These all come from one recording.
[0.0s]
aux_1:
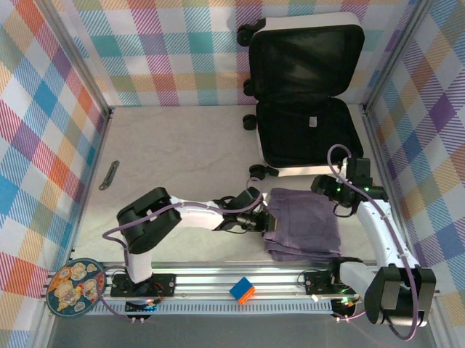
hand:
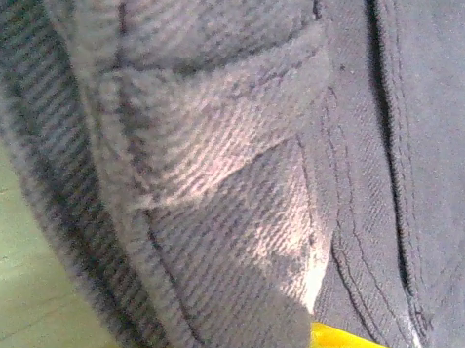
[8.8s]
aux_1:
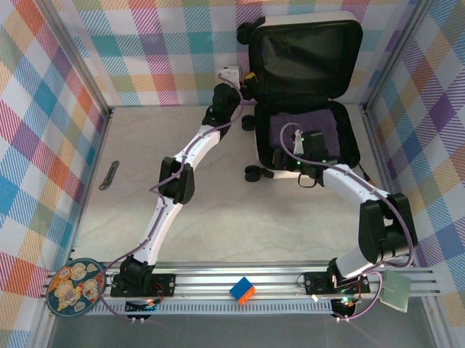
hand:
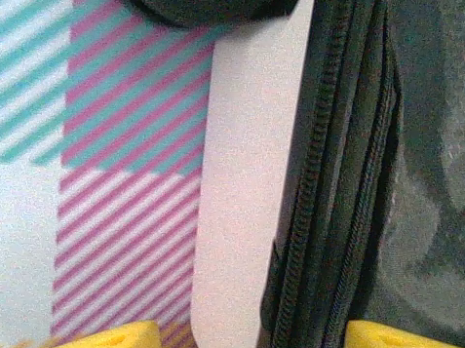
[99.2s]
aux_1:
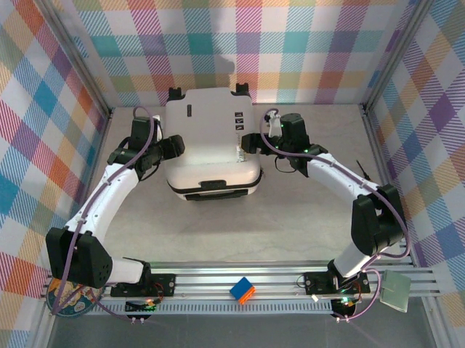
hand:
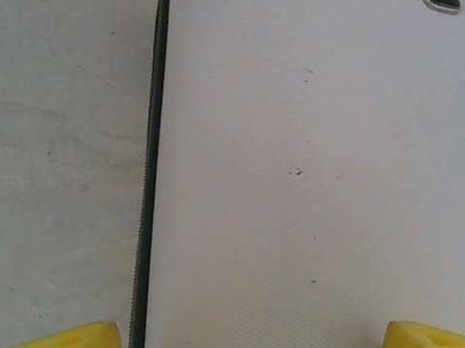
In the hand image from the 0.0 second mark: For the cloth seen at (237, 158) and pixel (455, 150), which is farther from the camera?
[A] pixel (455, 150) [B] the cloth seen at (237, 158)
A

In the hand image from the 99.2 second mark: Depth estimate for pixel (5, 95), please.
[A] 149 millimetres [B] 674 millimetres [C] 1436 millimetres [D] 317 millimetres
D

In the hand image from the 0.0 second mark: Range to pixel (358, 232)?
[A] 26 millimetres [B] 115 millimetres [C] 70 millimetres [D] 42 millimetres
B

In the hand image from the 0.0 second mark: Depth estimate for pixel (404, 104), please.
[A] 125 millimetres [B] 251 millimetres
A

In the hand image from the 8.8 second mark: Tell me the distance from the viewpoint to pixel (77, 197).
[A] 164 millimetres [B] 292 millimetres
A

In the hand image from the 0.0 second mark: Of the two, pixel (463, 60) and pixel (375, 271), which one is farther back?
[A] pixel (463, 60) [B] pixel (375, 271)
A

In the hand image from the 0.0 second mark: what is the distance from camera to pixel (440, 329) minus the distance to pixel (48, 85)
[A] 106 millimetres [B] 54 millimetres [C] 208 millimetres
A

